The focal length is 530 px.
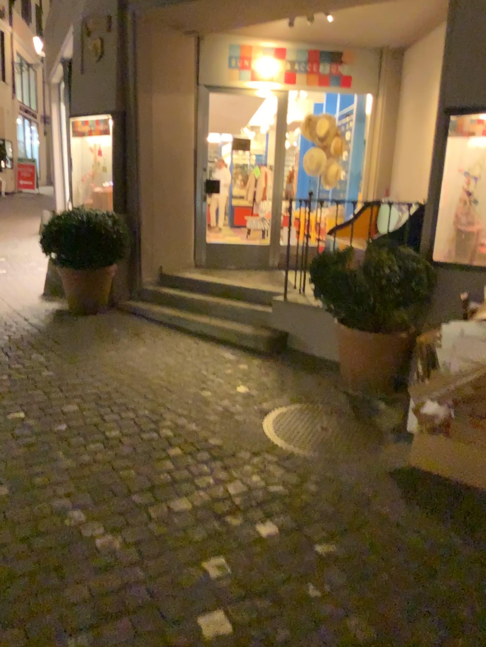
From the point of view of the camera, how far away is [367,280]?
3711 millimetres

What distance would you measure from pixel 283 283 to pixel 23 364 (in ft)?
7.30

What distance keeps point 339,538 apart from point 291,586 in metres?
0.39

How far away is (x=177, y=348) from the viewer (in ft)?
14.4

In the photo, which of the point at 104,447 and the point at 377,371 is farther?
the point at 377,371

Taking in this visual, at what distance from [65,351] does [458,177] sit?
305 centimetres

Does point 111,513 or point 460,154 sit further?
point 460,154

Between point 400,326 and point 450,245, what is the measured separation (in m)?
0.65

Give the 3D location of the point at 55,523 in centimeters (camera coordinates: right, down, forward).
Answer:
(-74, 82, 213)

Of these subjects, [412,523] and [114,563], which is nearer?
[114,563]

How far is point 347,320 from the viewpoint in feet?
12.2

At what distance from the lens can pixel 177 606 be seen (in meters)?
1.75

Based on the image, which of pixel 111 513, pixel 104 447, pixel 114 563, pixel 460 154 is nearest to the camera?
pixel 114 563

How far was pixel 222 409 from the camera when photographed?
11.0 feet

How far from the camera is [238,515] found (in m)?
2.27

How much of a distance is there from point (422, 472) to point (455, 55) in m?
2.54

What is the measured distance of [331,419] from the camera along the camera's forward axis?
131 inches

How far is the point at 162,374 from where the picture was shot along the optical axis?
385 centimetres

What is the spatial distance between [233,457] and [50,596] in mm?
1168

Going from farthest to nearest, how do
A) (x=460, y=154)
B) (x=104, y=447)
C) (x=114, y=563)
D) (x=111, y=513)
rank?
(x=460, y=154), (x=104, y=447), (x=111, y=513), (x=114, y=563)

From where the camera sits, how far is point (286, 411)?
3.38 m

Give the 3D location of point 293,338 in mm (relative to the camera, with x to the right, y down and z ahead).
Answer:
(437, 189, 4535)

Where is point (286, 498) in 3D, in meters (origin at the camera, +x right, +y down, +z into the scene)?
(0.20, 0.83, 2.43)
